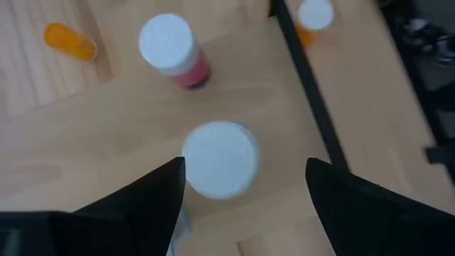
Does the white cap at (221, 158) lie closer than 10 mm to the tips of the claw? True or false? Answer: false
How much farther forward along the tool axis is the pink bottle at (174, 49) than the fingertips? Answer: 69 mm
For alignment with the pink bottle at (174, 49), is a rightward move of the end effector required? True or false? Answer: false
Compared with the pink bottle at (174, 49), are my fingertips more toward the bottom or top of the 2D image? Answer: bottom
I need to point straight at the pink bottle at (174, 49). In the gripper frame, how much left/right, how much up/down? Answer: left by 47 mm, up by 54 mm
